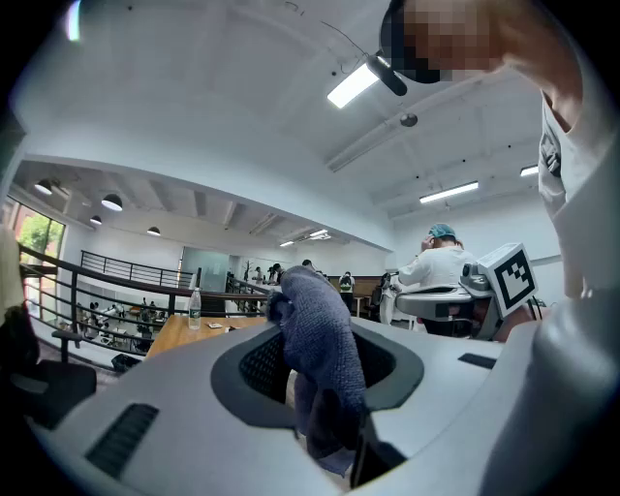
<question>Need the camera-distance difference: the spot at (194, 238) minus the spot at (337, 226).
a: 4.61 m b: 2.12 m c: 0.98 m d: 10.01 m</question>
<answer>b</answer>
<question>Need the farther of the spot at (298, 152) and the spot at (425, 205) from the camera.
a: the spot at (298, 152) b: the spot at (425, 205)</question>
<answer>b</answer>
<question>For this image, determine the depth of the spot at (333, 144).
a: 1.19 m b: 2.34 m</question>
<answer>b</answer>
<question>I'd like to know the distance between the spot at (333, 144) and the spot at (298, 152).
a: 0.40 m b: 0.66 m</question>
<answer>b</answer>
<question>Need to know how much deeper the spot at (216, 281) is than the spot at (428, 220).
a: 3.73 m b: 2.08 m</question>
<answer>b</answer>
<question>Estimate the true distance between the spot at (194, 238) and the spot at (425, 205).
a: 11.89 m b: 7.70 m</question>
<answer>b</answer>
